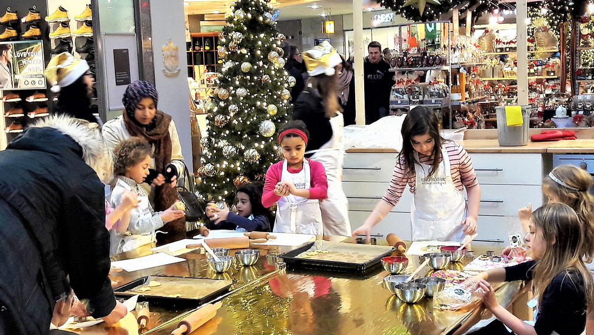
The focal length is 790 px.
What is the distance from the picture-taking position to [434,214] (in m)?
4.52

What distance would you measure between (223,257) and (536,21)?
1167 cm

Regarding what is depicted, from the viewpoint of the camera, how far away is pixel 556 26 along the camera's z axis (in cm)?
1320

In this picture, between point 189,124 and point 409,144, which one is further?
point 189,124

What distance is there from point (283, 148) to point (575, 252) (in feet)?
7.14

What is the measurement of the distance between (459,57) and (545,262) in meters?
7.07

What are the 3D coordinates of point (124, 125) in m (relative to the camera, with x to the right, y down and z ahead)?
(-1.19, -0.29, 5.44)

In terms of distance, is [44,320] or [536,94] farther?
[536,94]

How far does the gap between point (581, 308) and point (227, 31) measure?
17.7ft

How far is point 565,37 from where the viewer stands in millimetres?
13260

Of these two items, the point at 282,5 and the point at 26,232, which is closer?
the point at 26,232

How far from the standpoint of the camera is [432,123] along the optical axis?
14.6 ft

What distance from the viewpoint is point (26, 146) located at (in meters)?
2.41

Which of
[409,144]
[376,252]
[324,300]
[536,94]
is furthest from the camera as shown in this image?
[536,94]

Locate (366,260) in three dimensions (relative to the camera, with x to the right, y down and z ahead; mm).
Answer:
(300, 401, 3416)

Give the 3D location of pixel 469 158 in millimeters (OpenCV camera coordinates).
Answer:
(1013, -53, 4655)

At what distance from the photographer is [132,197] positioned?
11.3 ft

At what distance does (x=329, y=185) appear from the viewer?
508 cm

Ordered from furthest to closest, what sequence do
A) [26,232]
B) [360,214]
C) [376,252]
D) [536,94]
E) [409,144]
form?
[536,94] > [360,214] > [409,144] > [376,252] > [26,232]

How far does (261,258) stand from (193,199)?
1.13 metres

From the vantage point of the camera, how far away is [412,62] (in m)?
8.83

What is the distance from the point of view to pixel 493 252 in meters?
3.64

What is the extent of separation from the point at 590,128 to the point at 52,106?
5.62m
